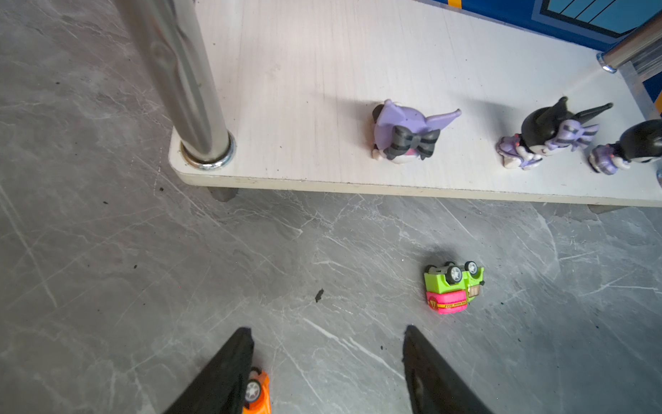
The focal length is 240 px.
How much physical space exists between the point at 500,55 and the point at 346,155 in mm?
224

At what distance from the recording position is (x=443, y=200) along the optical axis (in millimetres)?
265

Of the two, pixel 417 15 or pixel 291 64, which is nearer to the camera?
pixel 291 64

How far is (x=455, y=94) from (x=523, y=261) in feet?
0.61

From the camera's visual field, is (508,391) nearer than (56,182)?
No

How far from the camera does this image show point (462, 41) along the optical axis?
9.77 inches

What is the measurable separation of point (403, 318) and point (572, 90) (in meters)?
0.31

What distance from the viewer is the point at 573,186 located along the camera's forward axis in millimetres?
225

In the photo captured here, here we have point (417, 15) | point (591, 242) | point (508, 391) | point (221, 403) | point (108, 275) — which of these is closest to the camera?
point (221, 403)

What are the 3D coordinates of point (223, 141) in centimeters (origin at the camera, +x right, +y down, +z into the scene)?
(-6.3, -3.6, 13.9)

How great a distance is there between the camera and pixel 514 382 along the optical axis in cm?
22.5

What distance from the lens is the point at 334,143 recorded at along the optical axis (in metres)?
0.17

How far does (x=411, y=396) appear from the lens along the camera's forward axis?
9.0 cm

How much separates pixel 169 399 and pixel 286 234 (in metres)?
0.13

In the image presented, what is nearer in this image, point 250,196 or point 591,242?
point 250,196

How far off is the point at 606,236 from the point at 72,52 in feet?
2.02

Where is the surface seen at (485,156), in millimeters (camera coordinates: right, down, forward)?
(132, -40, 208)

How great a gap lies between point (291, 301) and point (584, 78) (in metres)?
0.41

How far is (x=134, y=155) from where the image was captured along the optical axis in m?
0.20

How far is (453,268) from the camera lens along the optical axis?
205 mm

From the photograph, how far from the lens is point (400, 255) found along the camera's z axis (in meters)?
0.23

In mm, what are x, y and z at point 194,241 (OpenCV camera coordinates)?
(-108, 25, 190)

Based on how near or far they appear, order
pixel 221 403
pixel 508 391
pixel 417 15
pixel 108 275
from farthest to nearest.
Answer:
pixel 417 15 → pixel 508 391 → pixel 108 275 → pixel 221 403
